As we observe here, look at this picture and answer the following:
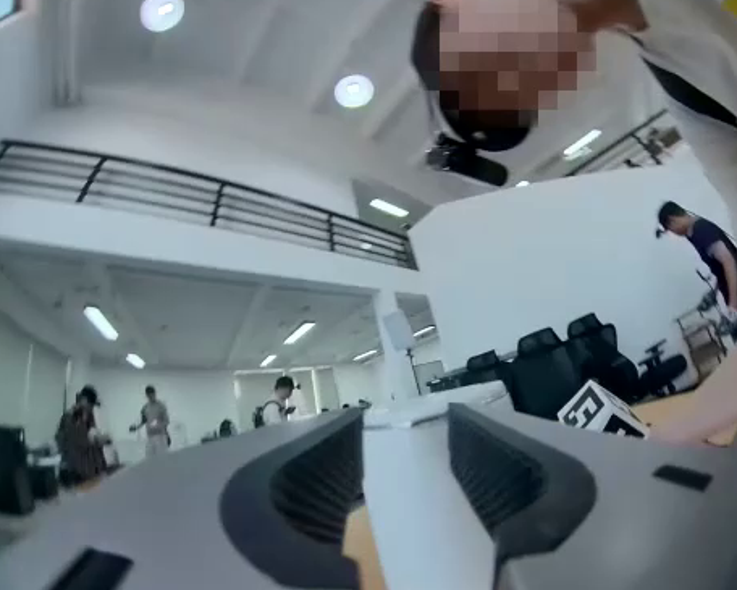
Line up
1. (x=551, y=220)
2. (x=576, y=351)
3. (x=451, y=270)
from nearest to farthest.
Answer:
1. (x=576, y=351)
2. (x=551, y=220)
3. (x=451, y=270)

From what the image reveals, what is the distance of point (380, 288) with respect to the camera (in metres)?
3.744

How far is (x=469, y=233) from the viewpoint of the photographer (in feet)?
11.923

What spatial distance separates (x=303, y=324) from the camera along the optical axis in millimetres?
4489

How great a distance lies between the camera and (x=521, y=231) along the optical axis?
9.856ft

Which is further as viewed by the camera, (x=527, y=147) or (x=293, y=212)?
(x=527, y=147)

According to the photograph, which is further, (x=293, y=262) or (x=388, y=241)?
(x=388, y=241)

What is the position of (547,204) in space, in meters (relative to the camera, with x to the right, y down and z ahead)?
(2.496, -1.297, 2.752)

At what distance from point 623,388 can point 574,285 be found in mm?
1427

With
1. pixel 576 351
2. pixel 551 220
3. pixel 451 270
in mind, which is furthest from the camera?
pixel 451 270

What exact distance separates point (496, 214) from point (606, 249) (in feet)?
5.530

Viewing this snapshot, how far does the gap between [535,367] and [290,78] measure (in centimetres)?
614.1

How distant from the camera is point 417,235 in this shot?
14.647 feet

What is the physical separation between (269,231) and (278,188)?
903 mm

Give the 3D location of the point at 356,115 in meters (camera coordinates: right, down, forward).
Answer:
(-0.386, -3.937, 4.665)

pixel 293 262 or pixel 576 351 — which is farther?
pixel 293 262

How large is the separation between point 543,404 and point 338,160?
16.990 ft

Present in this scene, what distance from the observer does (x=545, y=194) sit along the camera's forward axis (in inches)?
109.41

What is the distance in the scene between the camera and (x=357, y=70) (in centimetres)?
376.1

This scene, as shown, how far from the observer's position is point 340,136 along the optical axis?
477.5 cm

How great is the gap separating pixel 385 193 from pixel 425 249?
1.968m

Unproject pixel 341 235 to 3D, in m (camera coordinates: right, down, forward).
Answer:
(-0.428, -0.931, 3.774)

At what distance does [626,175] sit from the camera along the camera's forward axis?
192.7 centimetres
